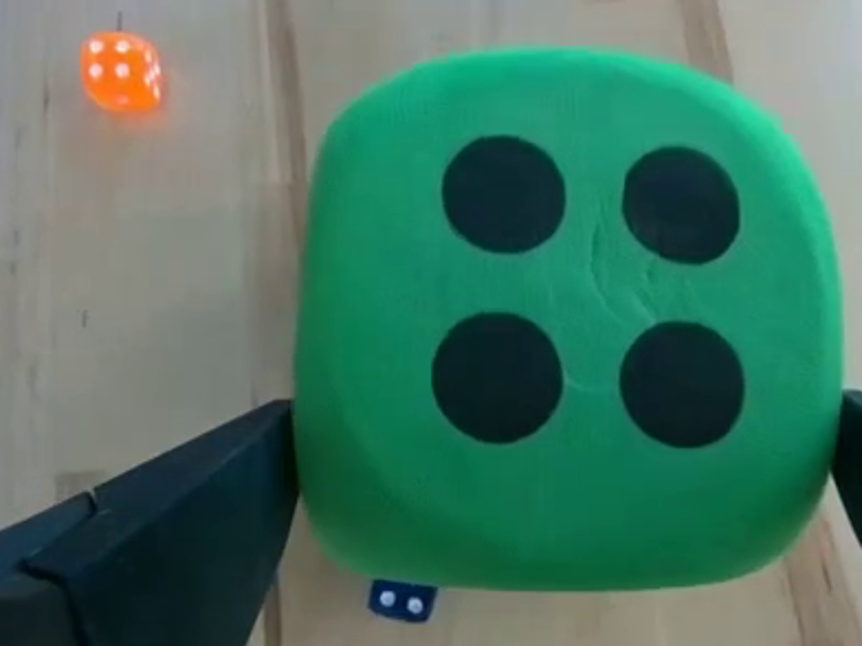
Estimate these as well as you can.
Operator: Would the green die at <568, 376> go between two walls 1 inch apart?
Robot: No
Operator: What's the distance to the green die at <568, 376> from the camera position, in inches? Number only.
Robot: 3.7
